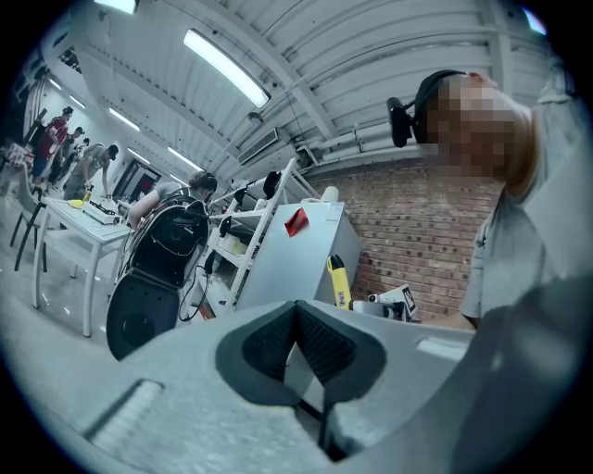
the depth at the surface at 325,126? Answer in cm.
136.0 centimeters.
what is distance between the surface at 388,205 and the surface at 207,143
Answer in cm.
371.4 centimeters.
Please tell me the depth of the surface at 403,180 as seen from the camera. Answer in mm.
1105 millimeters.
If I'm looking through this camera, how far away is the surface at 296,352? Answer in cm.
55.1 centimeters.
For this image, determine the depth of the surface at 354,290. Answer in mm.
1019 millimeters.
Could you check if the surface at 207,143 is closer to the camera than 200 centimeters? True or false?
False.
